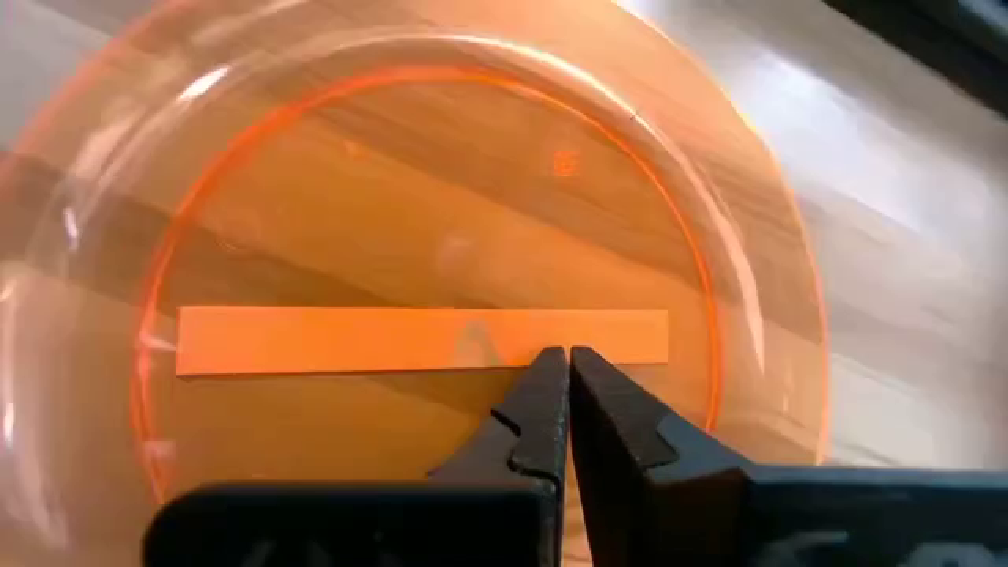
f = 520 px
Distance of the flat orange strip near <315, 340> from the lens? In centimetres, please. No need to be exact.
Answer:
Close to 9cm.
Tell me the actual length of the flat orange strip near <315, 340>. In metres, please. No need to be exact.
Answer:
About 0.10m, I think.
